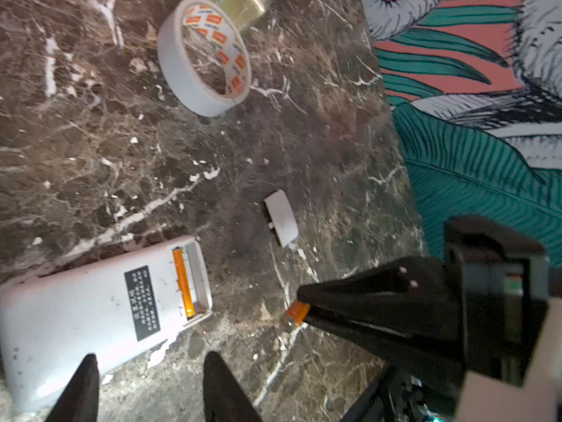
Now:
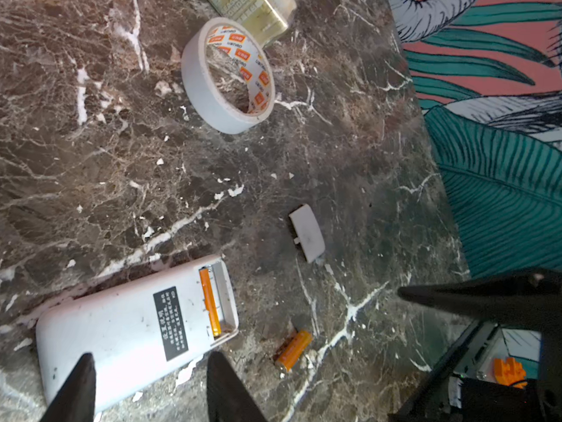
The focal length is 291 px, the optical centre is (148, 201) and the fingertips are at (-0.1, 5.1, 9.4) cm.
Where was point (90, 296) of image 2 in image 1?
[57, 275]
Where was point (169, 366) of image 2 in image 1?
[141, 347]
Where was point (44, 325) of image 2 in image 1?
[6, 304]
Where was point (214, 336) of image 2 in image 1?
[187, 317]
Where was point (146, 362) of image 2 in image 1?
[116, 342]
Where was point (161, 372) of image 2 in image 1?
[132, 353]
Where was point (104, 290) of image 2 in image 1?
[72, 269]
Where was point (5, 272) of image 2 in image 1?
out of view
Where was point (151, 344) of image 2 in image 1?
[121, 324]
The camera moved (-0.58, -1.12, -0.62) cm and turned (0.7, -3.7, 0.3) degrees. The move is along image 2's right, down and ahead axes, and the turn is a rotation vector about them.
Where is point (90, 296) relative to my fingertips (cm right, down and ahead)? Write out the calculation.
Same point in image 1: (57, 275)
Lens distortion: small, but non-square pixels can throw off triangulation
Depth ≈ 16.1 cm
Right of the camera ≈ -3.2 cm
Down from the camera ≈ 4.9 cm
Offset = (right, down, depth) - fingertips = (-3.2, 4.9, 16.1) - (-0.1, 5.1, 9.4) = (-3.1, -0.2, 6.7) cm
Would closing now pinch that exact spot? no
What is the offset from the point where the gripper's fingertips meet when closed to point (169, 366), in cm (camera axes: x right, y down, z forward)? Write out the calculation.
Same point in image 1: (141, 347)
Lens distortion: small, but non-square pixels can throw off triangulation
Depth ≈ 17.1 cm
Right of the camera ≈ 1.2 cm
Down from the camera ≈ 9.1 cm
Offset = (right, down, depth) - fingertips = (1.2, 9.1, 17.1) - (-0.1, 5.1, 9.4) = (1.3, 4.0, 7.7) cm
Would closing now pinch that exact spot? no
